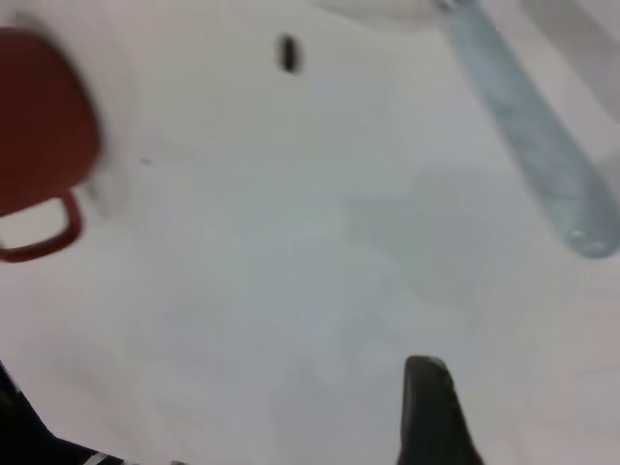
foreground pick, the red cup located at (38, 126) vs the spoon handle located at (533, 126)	the spoon handle
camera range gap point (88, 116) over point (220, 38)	8.0 cm
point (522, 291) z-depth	20.4 cm
